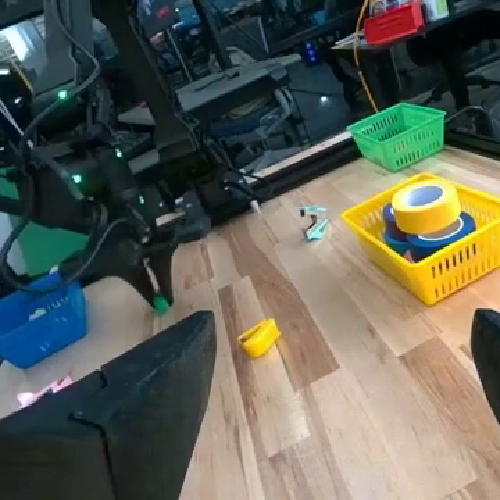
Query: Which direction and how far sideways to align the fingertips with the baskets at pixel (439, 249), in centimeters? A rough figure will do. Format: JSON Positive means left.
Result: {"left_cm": -10}
